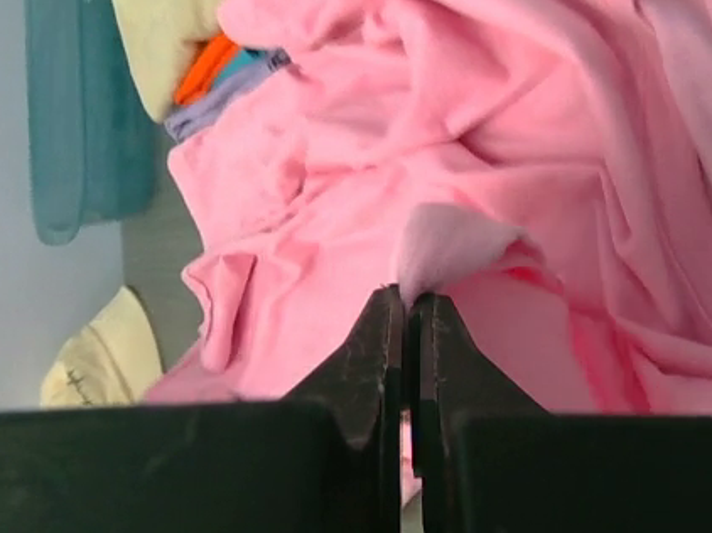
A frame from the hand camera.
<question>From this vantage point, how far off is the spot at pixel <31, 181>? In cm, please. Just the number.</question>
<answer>83.4</answer>
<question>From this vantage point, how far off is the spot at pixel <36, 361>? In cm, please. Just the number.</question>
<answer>84.2</answer>
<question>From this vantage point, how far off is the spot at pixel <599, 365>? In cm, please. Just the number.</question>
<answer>23.9</answer>
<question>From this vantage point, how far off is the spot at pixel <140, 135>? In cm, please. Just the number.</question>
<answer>69.8</answer>
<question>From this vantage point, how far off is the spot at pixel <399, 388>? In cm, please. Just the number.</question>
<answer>8.9</answer>
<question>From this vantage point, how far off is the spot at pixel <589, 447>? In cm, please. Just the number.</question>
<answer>3.3</answer>
